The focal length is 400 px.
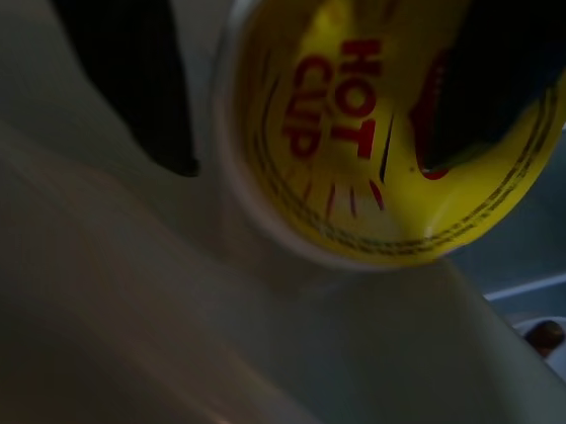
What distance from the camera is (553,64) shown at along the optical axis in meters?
0.07

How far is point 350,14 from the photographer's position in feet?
0.31

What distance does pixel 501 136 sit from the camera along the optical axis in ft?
0.29

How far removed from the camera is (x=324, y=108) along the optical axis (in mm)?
99

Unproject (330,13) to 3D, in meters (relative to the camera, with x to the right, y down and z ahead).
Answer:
(0.011, -0.045, 0.091)

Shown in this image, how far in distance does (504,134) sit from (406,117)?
0.090 ft

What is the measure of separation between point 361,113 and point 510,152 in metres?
0.04

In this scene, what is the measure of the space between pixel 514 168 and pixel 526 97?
30 mm

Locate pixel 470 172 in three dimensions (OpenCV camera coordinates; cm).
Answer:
(4.9, -1.0, 10.6)

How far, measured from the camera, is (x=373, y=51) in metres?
0.10

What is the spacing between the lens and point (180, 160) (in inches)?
3.90

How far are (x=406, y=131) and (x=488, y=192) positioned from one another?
27mm

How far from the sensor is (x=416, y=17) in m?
0.10

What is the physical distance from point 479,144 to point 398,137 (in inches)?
0.96

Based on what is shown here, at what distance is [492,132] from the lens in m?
0.09

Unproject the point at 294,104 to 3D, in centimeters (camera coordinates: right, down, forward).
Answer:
(0.3, -2.7, 10.0)

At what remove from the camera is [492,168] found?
0.10 meters

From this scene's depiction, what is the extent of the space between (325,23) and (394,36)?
0.067 feet
